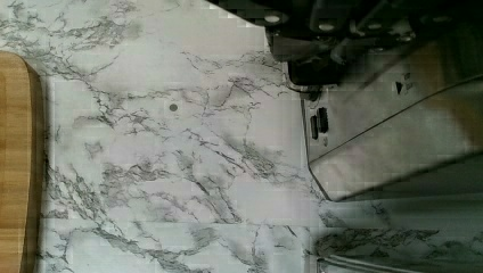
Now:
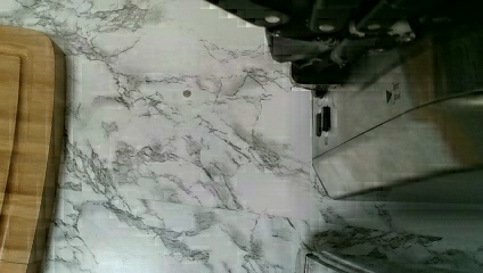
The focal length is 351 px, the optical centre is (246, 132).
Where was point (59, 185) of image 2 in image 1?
[43, 215]
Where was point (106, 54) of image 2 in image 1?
[84, 72]
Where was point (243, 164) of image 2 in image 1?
[237, 175]
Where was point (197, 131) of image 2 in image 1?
[187, 145]
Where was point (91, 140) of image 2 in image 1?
[75, 163]
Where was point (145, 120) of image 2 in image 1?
[131, 137]
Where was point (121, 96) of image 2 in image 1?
[103, 114]
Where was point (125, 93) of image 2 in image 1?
[108, 112]
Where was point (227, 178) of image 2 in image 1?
[222, 190]
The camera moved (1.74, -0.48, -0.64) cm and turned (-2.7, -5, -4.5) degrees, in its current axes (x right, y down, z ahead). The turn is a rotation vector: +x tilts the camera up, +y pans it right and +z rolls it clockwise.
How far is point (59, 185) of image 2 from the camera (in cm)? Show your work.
In image 1: (43, 215)
Lens distortion: small
Without the rotation = (43, 215) rotated by (2.7, 5, 4.5) degrees = (79, 180)
Parallax in x = 79 - 59 = 20 px
Pixels from centre = 79 - 246 = -167 px
Depth = (focal length * move right - pixels from centre * move ahead) / parallax = (351 * 1.74 - (-167) * (-0.64)) / 20 = (610.74 - 106.88) / 20 = 503.86 / 20 = 25.2 cm
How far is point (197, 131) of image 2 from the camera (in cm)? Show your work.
In image 1: (187, 145)
Lens distortion: small
Without the rotation = (187, 145) rotated by (2.7, 5, 4.5) degrees = (218, 125)
Parallax in x = 218 - 197 = 21 px
Pixels from centre = 218 - 246 = -28 px
Depth = (focal length * move right - pixels from centre * move ahead) / parallax = (351 * 1.74 - (-28) * (-0.64)) / 21 = (610.74 - 17.92) / 21 = 592.82 / 21 = 28.2 cm
